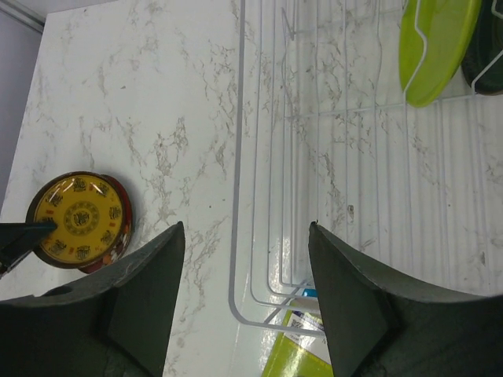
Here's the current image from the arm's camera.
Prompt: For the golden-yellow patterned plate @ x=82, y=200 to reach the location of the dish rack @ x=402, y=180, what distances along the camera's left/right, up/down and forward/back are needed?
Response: 429mm to the right, 28mm up, 163mm back

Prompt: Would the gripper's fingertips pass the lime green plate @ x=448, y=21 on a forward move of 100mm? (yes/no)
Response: no

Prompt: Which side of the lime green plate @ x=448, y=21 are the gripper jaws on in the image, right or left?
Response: left

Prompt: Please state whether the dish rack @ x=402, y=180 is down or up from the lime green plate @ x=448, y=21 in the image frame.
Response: down

